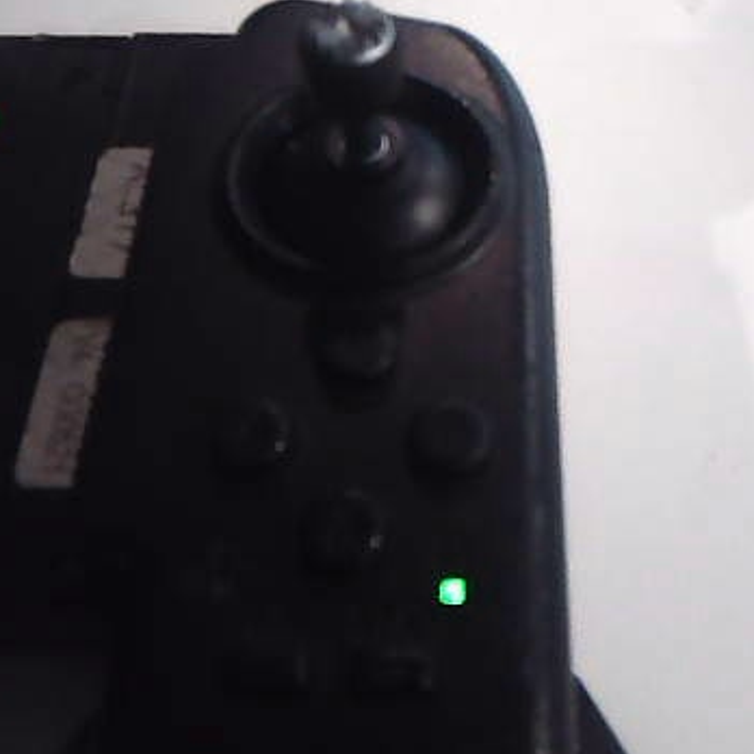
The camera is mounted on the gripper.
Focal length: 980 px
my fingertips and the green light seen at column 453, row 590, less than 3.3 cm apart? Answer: Yes
